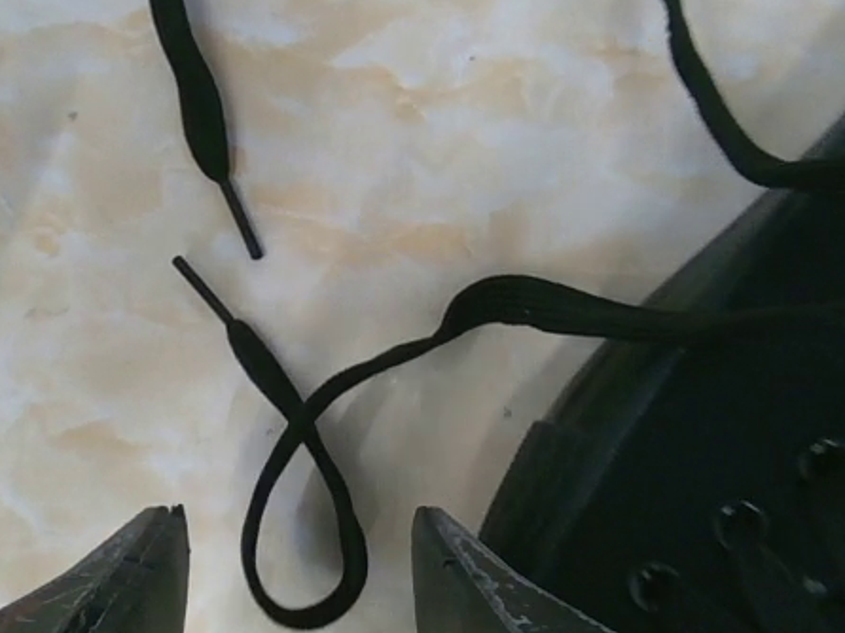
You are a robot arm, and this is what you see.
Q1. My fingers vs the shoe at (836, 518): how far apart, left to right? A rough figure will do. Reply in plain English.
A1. Something like 8 cm right.

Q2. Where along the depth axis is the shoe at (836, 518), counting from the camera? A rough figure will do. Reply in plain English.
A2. The shoe at (836, 518) sits about 12 cm away.

